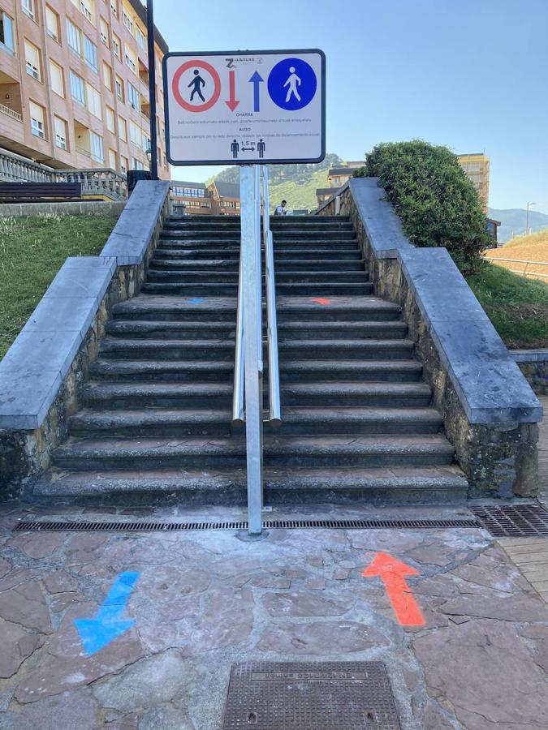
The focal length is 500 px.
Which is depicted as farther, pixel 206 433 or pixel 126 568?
pixel 206 433

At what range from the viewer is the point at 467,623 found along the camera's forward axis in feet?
8.34

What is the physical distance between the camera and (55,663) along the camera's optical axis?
2.30 m

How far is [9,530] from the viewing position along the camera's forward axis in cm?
348

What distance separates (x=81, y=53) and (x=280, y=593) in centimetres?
3769

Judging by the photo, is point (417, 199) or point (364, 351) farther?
point (417, 199)

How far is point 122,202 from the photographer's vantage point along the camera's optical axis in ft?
30.9

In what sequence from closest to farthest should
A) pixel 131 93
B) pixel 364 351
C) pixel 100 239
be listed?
pixel 364 351 → pixel 100 239 → pixel 131 93

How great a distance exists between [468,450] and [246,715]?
8.55ft

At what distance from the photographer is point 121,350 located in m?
5.22

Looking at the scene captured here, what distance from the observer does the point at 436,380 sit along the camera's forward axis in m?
4.59

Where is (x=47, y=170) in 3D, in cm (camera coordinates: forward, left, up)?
(1914, 870, 747)

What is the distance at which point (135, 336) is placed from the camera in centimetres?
550

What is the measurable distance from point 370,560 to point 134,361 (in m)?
3.18

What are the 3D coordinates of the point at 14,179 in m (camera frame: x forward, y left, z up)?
(16.34, 8.52, 6.09)

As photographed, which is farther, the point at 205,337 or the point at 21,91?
the point at 21,91

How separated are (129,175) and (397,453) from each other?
9777mm

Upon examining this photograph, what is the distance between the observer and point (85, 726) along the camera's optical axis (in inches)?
78.0

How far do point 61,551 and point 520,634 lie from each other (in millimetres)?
2701

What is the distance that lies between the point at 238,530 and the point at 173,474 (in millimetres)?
858

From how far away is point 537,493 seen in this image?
3902mm

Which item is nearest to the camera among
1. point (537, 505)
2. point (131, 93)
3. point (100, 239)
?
point (537, 505)

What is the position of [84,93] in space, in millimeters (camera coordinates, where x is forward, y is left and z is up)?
(32094, 12238, 17494)
